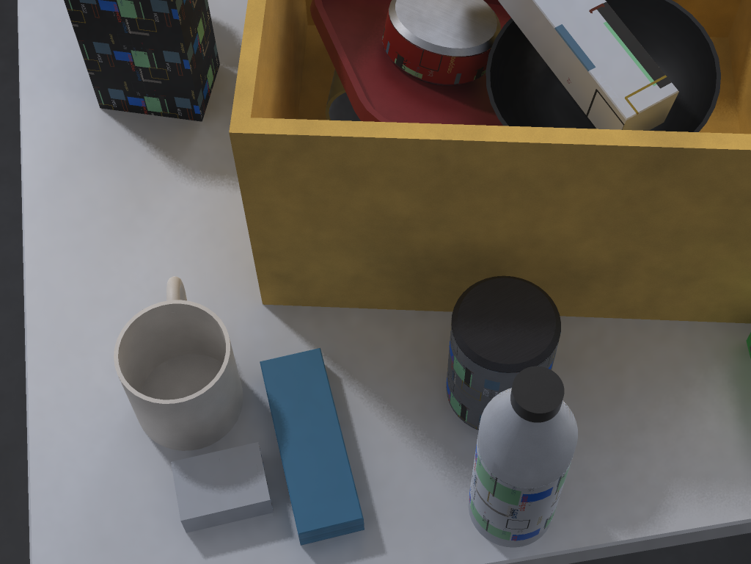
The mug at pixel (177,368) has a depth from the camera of ninety-two centimetres.
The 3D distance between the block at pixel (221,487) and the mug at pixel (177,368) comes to eleven centimetres.
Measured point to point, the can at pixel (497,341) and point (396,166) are thirteen centimetres apart.
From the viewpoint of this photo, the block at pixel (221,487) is eighty-five centimetres away.
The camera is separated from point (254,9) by eighty-one centimetres.
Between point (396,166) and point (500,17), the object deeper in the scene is point (500,17).
